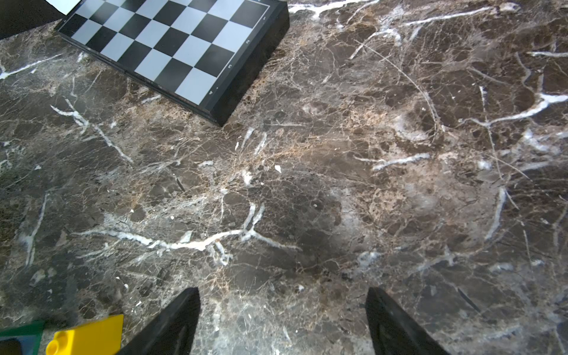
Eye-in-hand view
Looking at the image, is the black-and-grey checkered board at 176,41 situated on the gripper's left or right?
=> Left.
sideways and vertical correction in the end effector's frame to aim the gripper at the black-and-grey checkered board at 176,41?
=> Left 117 mm, then up 119 mm.
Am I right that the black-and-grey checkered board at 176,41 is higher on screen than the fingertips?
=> Yes.
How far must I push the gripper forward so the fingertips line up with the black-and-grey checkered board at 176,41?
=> About 197 mm.
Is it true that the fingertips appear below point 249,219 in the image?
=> Yes.
